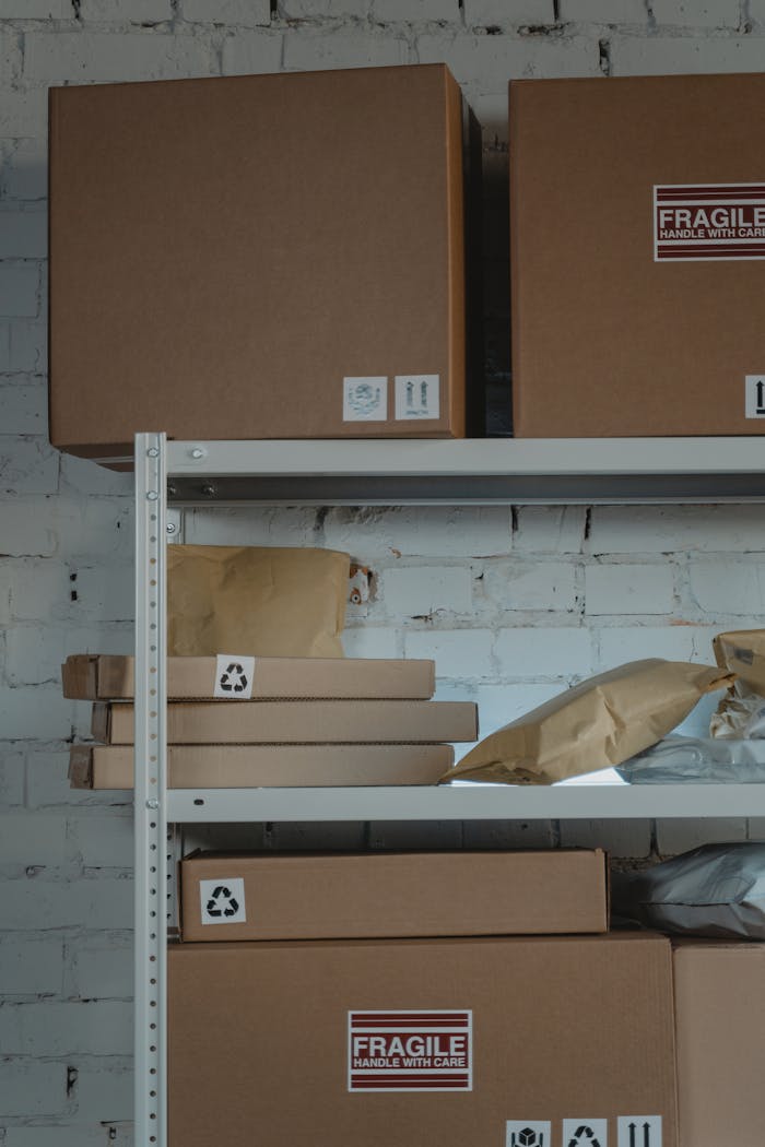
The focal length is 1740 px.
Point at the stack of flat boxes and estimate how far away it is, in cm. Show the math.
Position in the image: (275, 724)
Opposite edges: (66, 693), (475, 724)
Size in pixels = √((475 − 66)² + (724 − 693)²) = 410 px
True size ≈ 47.1 cm
Distance from the camera = focal length × true size / size in pixels = 1740 × 47.1 / 410 = 199.9 cm
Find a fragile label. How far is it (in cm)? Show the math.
Position in the image: (410, 1051)
Opposite edges: (348, 1051), (471, 1051)
Size in pixels = 471 − 348 = 123 px
True size ≈ 13.9 cm
Distance from the camera = focal length × true size / size in pixels = 1740 × 13.9 / 123 = 196.6 cm
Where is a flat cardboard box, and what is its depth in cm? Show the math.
Position in the image: (393, 894)
Opposite edges: (184, 897), (603, 890)
Size in pixels = √((603 − 184)² + (897 − 890)²) = 419 px
True size ≈ 47.9 cm
Distance from the camera = focal length × true size / size in pixels = 1740 × 47.9 / 419 = 198.9 cm
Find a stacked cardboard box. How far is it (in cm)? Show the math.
Position in the image: (259, 257)
Opposite edges: (53, 295), (469, 220)
Size in pixels = √((469 − 53)² + (295 − 220)²) = 423 px
True size ≈ 47.6 cm
Distance from the camera = focal length × true size / size in pixels = 1740 × 47.6 / 423 = 195.8 cm
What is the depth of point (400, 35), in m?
2.427
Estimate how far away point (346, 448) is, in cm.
195.6
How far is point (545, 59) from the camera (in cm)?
242.6
